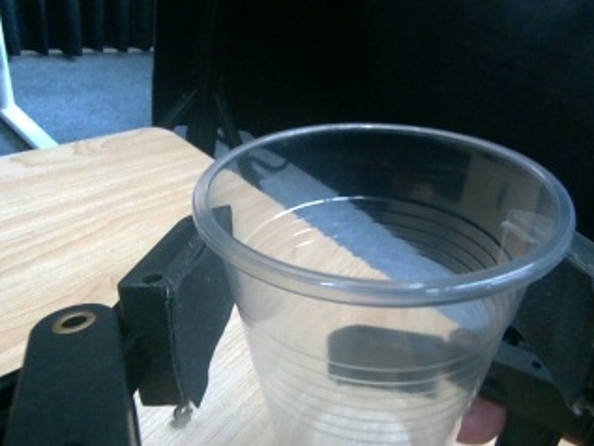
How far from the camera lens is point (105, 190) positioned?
0.392 meters

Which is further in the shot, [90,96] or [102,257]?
[90,96]

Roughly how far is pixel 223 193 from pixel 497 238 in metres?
0.066

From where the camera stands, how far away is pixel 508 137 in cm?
93.3

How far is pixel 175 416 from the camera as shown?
0.243 meters

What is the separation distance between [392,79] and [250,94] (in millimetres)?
585

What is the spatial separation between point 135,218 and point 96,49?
2.171m

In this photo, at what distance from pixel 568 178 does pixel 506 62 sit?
301 millimetres

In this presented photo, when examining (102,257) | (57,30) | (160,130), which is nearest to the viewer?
(102,257)

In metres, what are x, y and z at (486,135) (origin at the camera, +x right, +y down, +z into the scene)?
(0.469, -0.216, 0.970)

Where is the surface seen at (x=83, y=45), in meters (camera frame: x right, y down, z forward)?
(-1.053, -0.879, 2.099)

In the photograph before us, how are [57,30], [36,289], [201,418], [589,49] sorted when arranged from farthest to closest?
[57,30] > [589,49] > [36,289] > [201,418]

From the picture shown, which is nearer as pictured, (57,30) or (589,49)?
(589,49)

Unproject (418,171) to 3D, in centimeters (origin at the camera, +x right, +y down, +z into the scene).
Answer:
(3.5, -1.5, 11.3)

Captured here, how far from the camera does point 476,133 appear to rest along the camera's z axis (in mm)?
983

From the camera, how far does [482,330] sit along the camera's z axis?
0.208 feet

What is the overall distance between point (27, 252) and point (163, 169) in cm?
16.0

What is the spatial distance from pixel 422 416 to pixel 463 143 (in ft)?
0.209

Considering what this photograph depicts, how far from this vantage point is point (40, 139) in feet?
4.569

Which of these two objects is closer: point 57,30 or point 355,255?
point 355,255

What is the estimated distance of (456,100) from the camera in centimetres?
100.0

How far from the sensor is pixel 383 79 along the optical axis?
112.4cm

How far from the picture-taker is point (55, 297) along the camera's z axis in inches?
11.39
